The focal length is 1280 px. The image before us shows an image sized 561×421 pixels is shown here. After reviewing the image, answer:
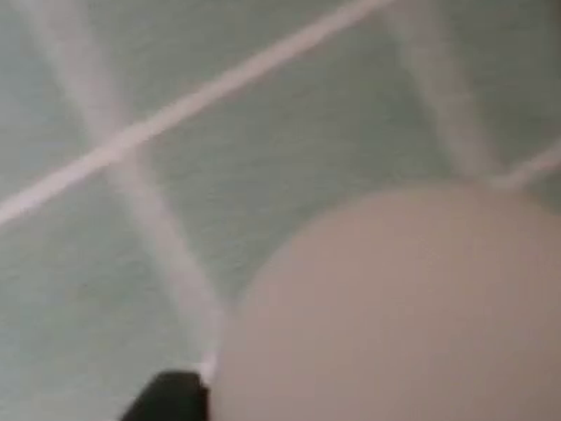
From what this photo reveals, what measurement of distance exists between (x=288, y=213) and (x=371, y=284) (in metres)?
0.086

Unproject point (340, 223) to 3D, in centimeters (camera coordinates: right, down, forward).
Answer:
(0.5, 0.1, 11.1)

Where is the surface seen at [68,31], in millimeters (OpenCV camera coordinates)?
(-29, -25, 179)

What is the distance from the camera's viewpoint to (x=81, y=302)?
0.192 metres

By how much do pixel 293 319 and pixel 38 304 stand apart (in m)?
0.092

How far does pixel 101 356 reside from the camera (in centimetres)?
19.5

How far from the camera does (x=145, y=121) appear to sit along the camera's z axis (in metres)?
0.184

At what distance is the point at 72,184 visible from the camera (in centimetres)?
18.6

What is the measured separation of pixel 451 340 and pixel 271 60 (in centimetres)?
8.9

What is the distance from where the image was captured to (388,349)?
0.101 metres

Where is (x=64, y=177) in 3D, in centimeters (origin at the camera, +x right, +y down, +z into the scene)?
(-3.0, -0.5, 18.6)

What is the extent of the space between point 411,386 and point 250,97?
9.1 cm

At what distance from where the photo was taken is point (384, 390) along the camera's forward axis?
100mm

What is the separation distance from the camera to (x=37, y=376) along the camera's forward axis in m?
0.195

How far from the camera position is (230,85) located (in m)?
0.183

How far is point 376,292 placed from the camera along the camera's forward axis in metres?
0.104
